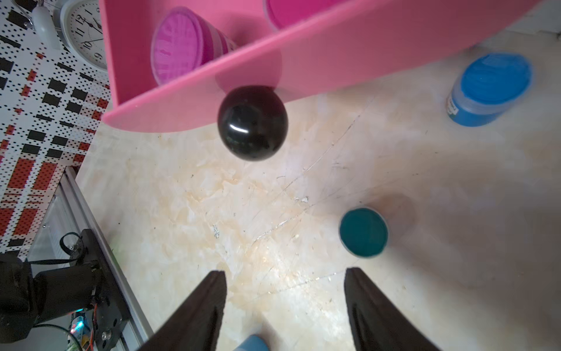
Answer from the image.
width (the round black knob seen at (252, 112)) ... 2.9 cm
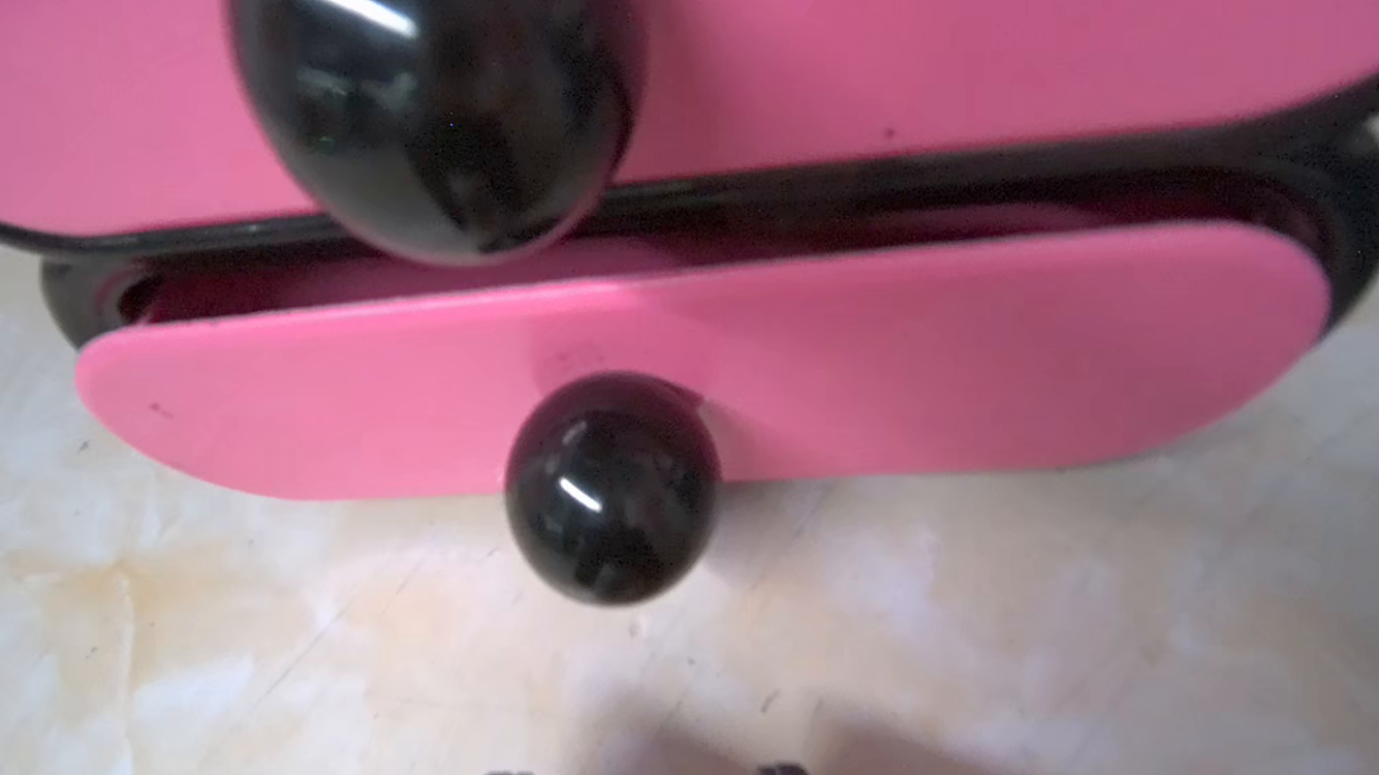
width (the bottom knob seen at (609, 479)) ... 2.8 cm
